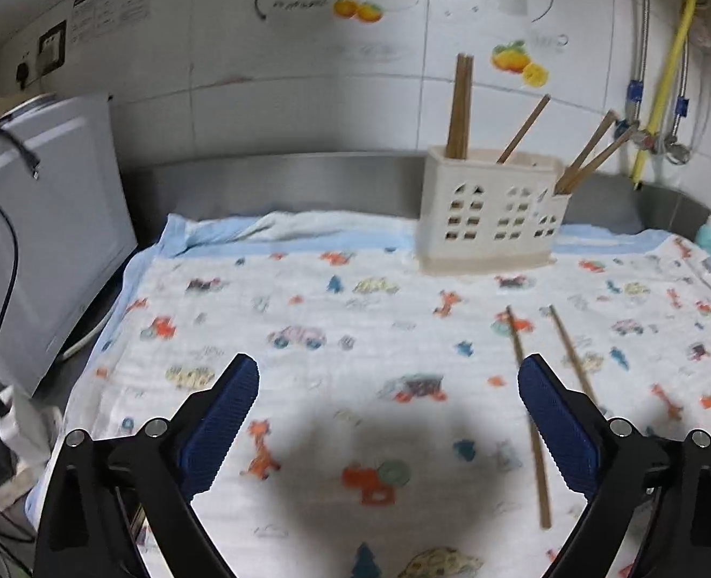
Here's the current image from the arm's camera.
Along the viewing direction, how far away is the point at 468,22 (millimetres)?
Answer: 325
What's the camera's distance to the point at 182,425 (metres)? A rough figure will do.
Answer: 0.07
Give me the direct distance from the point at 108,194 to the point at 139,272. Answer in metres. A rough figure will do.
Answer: 0.12
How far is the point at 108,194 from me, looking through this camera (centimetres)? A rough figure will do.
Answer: 34
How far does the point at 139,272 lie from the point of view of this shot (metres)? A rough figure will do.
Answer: 0.38
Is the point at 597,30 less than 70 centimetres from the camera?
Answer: Yep
